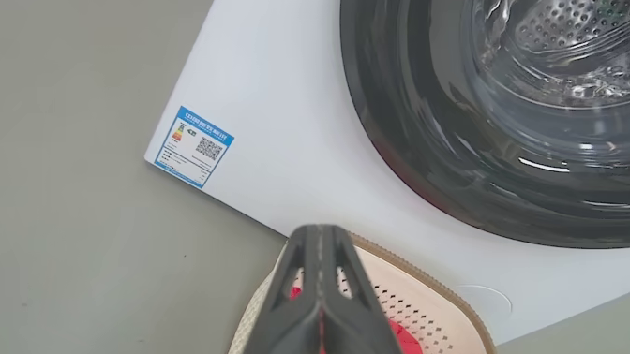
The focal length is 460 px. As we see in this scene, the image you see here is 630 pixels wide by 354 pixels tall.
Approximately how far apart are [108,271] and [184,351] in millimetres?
133

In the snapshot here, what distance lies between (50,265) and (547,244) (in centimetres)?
57.4

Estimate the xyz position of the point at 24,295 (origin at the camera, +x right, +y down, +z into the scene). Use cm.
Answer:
(-31.2, 12.7, 48.8)

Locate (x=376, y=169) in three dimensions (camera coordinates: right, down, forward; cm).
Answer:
(7.3, -1.0, 55.5)

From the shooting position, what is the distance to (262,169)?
0.613 metres

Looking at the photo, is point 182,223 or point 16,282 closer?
point 16,282

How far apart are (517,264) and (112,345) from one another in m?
0.508

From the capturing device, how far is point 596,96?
1.555 feet

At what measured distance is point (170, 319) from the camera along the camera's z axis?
21.65 inches

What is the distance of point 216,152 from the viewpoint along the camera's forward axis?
618 millimetres

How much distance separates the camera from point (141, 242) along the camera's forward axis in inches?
23.47

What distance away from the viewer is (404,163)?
0.500 m

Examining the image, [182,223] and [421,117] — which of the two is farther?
[182,223]

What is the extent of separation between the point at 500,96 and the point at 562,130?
84 millimetres

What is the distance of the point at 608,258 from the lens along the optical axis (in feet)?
1.820

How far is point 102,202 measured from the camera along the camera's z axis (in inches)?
23.73

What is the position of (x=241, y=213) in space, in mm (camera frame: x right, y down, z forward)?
(-114, 57, 707)

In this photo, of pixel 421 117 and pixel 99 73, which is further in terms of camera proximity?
pixel 99 73

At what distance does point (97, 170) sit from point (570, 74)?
585 millimetres

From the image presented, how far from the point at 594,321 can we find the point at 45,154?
3.748ft

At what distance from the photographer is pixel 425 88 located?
1.498 feet
